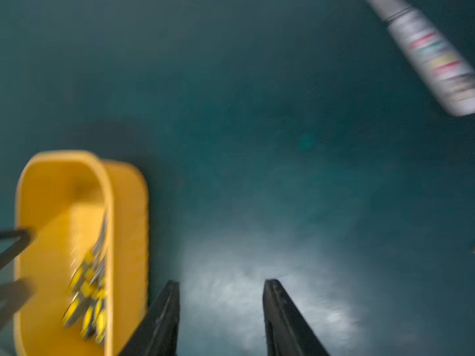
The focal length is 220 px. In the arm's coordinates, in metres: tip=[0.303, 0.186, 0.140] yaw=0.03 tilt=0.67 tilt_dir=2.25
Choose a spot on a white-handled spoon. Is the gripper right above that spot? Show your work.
White-handled spoon: pixel (438, 60)
Where the gripper would land: (271, 235)
Offset right in the picture ≈ 0.125 m
Offset up in the picture ≈ 0.133 m
Picture right, in the arm's axes = (cos(yaw), sin(yaw)) = (cos(0.03), sin(0.03)) = (1.000, 0.030)
Picture up, in the arm's axes = (-sin(yaw), cos(yaw)) = (-0.030, 1.000)
Move = offset right × picture right + offset up × picture up = 0.125 × (1.000, 0.030) + 0.133 × (-0.030, 1.000) = (0.121, 0.137) m
Target = tip + move = (0.303, 0.186) + (0.121, 0.137) = (0.424, 0.323) m
Distance to move = √(0.121² + 0.137²) = 0.183 m
Lined up (within 0.02 m)? 0.183 ≥ 0.02, so no
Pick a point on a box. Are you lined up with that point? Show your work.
Box: pixel (125, 215)
Where the gripper would land: (271, 235)
Offset right in the picture ≈ -0.142 m
Offset up in the picture ≈ 0.014 m
Picture right, in the arm's axes = (cos(yaw), sin(yaw)) = (cos(0.03), sin(0.03)) = (1.000, 0.030)
Picture up, in the arm's axes = (-sin(yaw), cos(yaw)) = (-0.030, 1.000)
Move = offset right × picture right + offset up × picture up = -0.142 × (1.000, 0.030) + 0.014 × (-0.030, 1.000) = (-0.142, 0.010) m
Target = tip + move = (0.303, 0.186) + (-0.142, 0.010) = (0.161, 0.196) m
Distance to move = √((-0.142)² + 0.010²) = 0.142 m
Lined up (within 0.02 m)? 0.142 ≥ 0.02, so no
